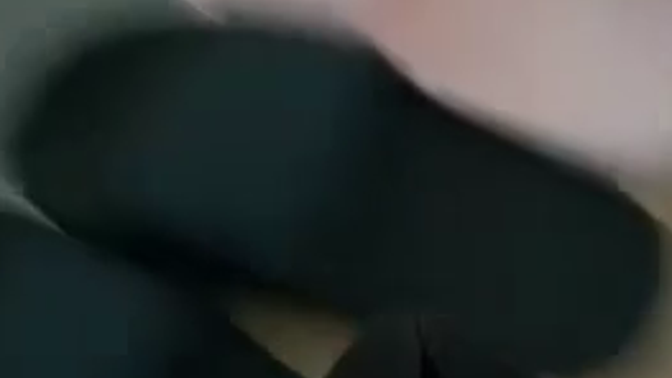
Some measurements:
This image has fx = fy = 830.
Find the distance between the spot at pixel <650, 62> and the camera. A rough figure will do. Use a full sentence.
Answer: In this image, the depth of the spot at pixel <650, 62> is roughly 31 centimeters.
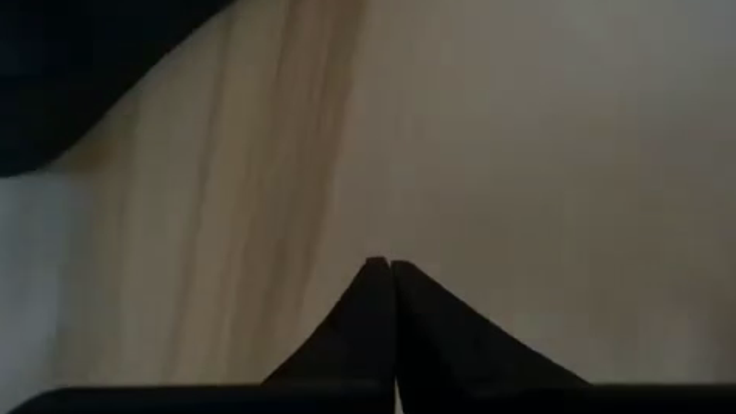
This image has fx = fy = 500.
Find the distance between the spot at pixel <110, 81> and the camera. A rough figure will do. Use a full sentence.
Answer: In this image, the depth of the spot at pixel <110, 81> is roughly 17 centimeters.
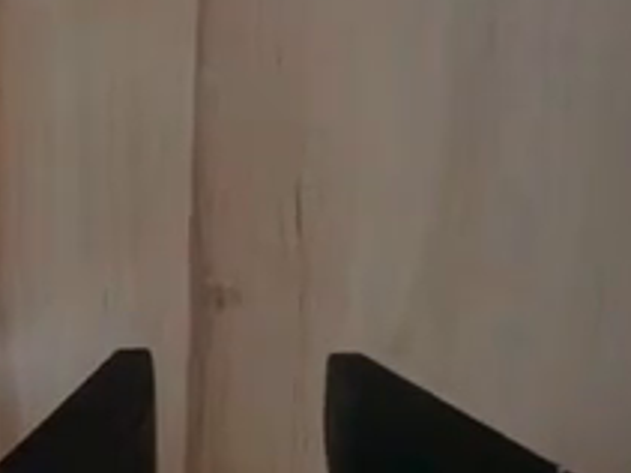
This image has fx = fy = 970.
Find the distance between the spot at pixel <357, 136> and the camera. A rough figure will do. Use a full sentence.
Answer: In this image, the depth of the spot at pixel <357, 136> is roughly 23 centimeters.
